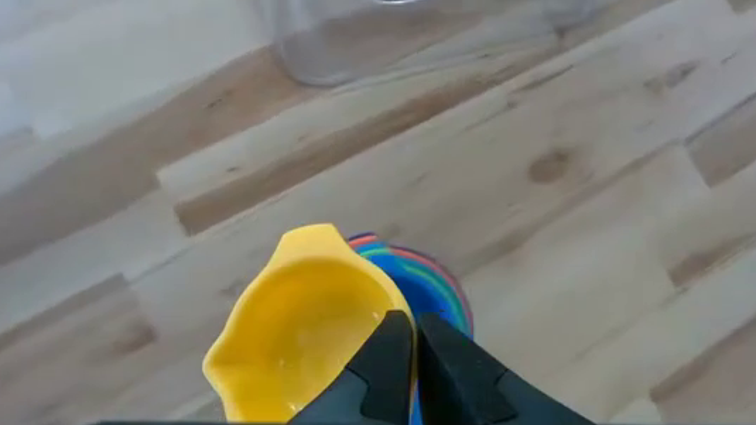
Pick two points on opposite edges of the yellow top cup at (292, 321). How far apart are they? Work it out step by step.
Real size ≈ 5.3 cm
Edges: (215, 387), (366, 260)
Apparent size = √((366 − 215)² + (387 − 260)²) = 197 px
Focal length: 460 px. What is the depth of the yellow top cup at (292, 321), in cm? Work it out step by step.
Distance = focal length × real size ÷ apparent size = 460 × 5.3 ÷ 197 = 12.4 cm
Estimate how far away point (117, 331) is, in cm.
25.2
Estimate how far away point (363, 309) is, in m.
0.124
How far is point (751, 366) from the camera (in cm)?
30.5
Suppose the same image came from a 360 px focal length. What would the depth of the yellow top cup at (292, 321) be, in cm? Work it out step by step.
Distance = focal length × real size ÷ apparent size = 360 × 5.3 ÷ 197 = 9.7 cm
